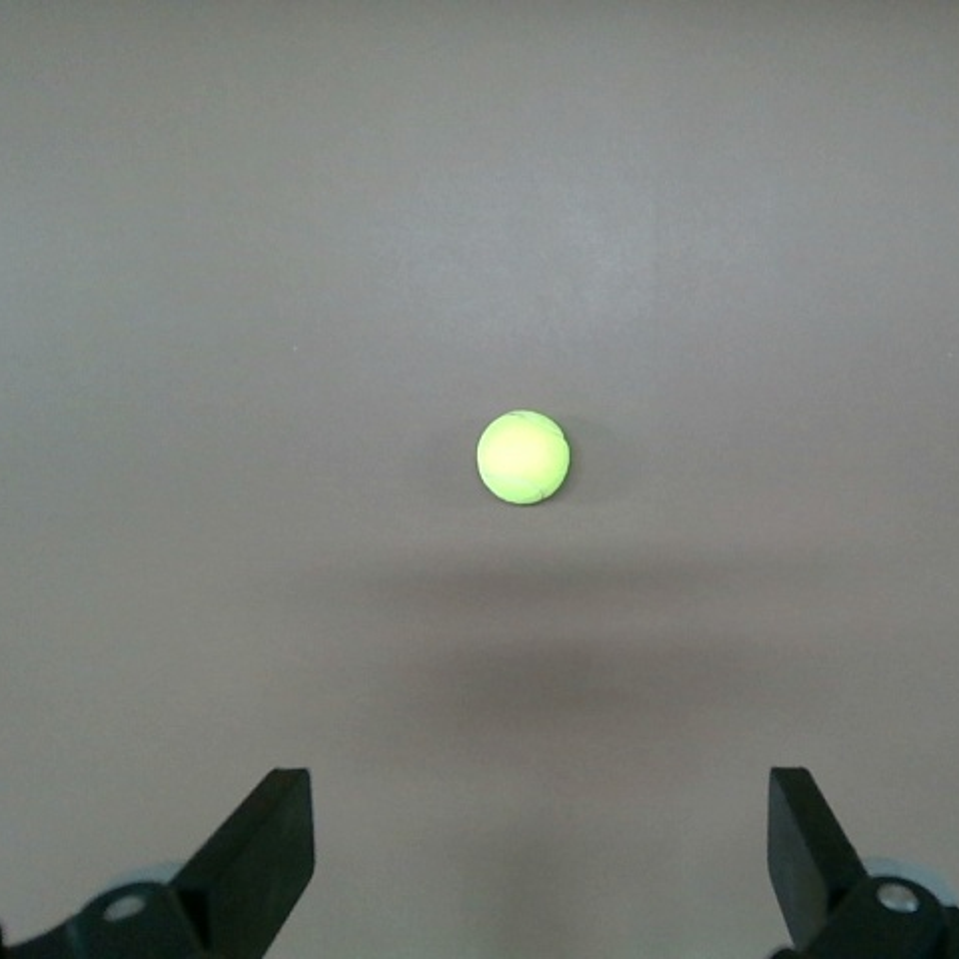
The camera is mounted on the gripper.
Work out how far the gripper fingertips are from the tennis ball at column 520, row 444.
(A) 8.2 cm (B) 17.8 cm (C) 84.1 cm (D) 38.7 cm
D

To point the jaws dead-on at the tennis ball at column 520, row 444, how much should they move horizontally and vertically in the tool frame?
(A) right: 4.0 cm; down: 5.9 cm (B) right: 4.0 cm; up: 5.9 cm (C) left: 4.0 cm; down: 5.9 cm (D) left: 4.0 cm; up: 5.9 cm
D

